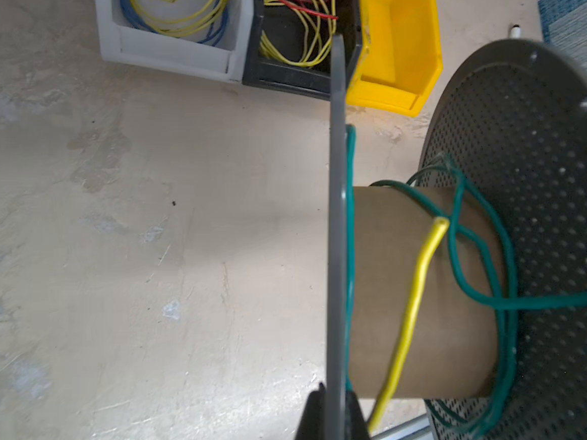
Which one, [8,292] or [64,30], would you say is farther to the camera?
[64,30]

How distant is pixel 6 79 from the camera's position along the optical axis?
0.316 meters

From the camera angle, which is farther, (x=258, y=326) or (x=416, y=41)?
(x=416, y=41)

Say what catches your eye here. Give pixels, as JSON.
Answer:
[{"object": "thin yellow cable", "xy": [411, 313]}, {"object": "green wire", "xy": [500, 303]}]

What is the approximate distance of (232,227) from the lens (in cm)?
37.0

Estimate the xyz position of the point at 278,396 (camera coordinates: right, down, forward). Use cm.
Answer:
(-1.4, 17.7, 36.7)

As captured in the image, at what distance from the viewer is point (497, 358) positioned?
0.390 feet

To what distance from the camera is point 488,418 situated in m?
0.125

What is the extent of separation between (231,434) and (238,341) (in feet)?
0.273

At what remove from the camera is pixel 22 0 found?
1.070ft

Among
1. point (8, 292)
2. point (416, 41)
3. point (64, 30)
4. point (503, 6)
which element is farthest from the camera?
point (503, 6)

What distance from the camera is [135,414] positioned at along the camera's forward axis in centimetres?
32.1

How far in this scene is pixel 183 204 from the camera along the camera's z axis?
0.355 meters

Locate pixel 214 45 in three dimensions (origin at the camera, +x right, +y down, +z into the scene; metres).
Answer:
(-0.081, -0.172, 0.369)

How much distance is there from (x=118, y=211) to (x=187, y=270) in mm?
80

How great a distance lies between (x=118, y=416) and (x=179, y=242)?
0.149 meters

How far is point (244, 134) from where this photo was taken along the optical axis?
0.386 meters

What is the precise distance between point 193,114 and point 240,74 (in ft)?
0.207
